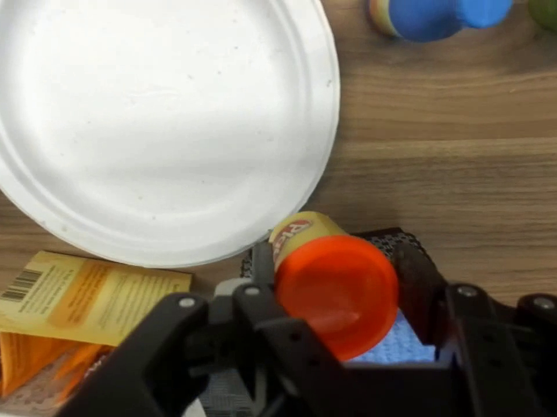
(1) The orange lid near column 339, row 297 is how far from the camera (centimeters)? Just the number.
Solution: 16.1
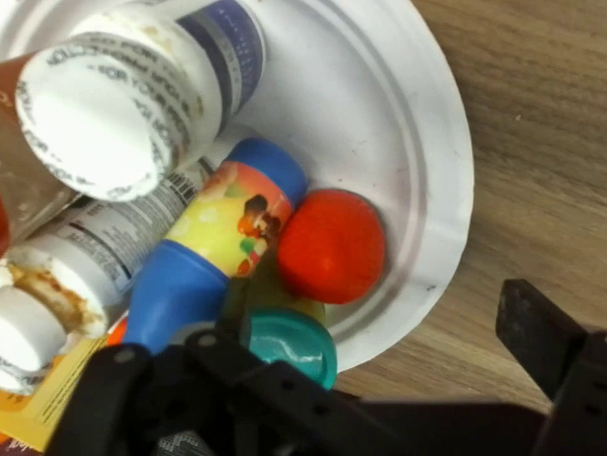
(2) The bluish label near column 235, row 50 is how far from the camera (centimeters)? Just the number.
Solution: 14.1
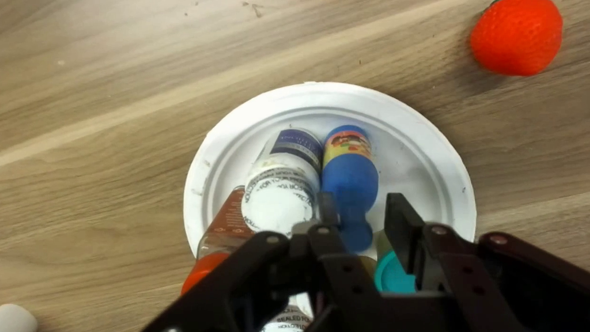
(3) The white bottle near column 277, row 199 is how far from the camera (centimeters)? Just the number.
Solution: 18.2
